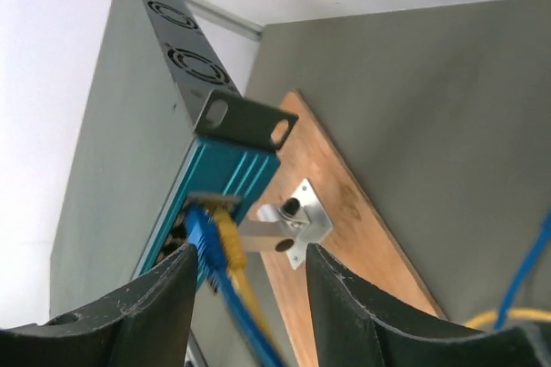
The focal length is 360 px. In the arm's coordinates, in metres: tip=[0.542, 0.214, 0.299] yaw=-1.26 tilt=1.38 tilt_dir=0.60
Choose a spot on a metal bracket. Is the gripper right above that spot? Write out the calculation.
Metal bracket: pixel (292, 221)
Going straight down, the gripper lands at: (518, 289)
Offset right in the image ≈ -0.240 m
Offset up in the image ≈ 0.113 m
Image right, in the arm's axes = (cos(yaw), sin(yaw)) = (cos(-1.26), sin(-1.26)) = (0.306, -0.952)
Image up, in the arm's axes = (-sin(yaw), cos(yaw)) = (0.952, 0.306)
Move = offset right * image right + offset up * image up = -0.240 * (0.306, -0.952) + 0.113 * (0.952, 0.306) = (0.034, 0.263) m
New position = tip + move = (0.542, 0.214) + (0.034, 0.263) = (0.576, 0.477) m
Distance to move = sqrt(0.034^2 + 0.263^2) = 0.265 m
Lined up (within 0.02 m)? 0.265 >= 0.02, so no
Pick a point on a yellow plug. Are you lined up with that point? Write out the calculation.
Yellow plug: pixel (230, 243)
Going straight down, the gripper lands at: (518, 289)
Offset right in the image ≈ -0.013 m
Offset up in the image ≈ 0.005 m
Image right, in the arm's axes = (cos(yaw), sin(yaw)) = (cos(-1.26), sin(-1.26)) = (0.306, -0.952)
Image up, in the arm's axes = (-sin(yaw), cos(yaw)) = (0.952, 0.306)
Move = offset right * image right + offset up * image up = -0.013 * (0.306, -0.952) + 0.005 * (0.952, 0.306) = (0.001, 0.014) m
New position = tip + move = (0.542, 0.214) + (0.001, 0.014) = (0.543, 0.228) m
Distance to move = sqrt(0.001^2 + 0.014^2) = 0.014 m
Lined up (within 0.02 m)? 0.014 < 0.02, so yes
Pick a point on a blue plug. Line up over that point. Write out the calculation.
Blue plug: pixel (207, 239)
Going straight down, the gripper lands at: (518, 289)
Offset right in the image ≈ -0.015 m
Offset up in the image ≈ 0.006 m
Image right, in the arm's axes = (cos(yaw), sin(yaw)) = (cos(-1.26), sin(-1.26)) = (0.306, -0.952)
Image up, in the arm's axes = (-sin(yaw), cos(yaw)) = (0.952, 0.306)
Move = offset right * image right + offset up * image up = -0.015 * (0.306, -0.952) + 0.006 * (0.952, 0.306) = (0.001, 0.016) m
New position = tip + move = (0.542, 0.214) + (0.001, 0.016) = (0.543, 0.230) m
Distance to move = sqrt(0.001^2 + 0.016^2) = 0.016 m
Already lined up (within 0.02 m)? 0.016 < 0.02, so yes
